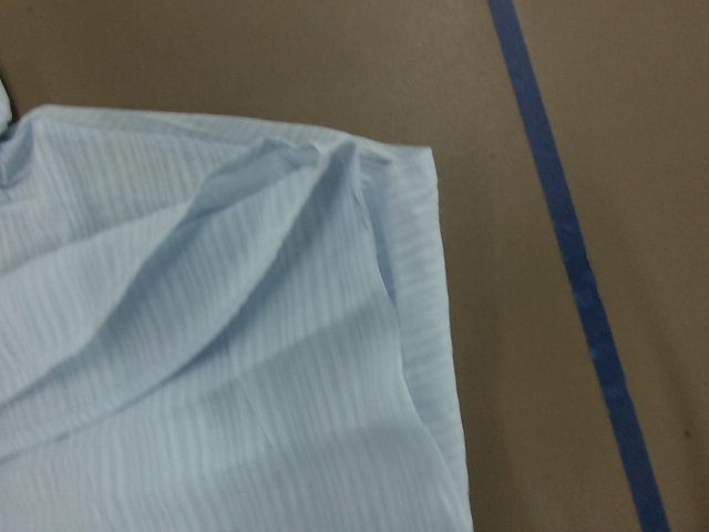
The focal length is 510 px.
how far away is the point at x=172, y=487 from the camera in this shot
Use a full sentence.
The depth of the point at x=172, y=487 is 8.6 inches.
how far away is the point at x=630, y=224 from the camera in this shot
Use a full sentence.
The depth of the point at x=630, y=224 is 8.1 inches.
how far away is the point at x=389, y=145 from the camera in this shot
Use a full sentence.
The depth of the point at x=389, y=145 is 8.7 inches.
how far away is the point at x=548, y=354 from the camera in this shot
Use a full sentence.
The depth of the point at x=548, y=354 is 8.1 inches.
how far away is the point at x=120, y=274 from the camera in this shot
Use a full sentence.
The depth of the point at x=120, y=274 is 9.1 inches.
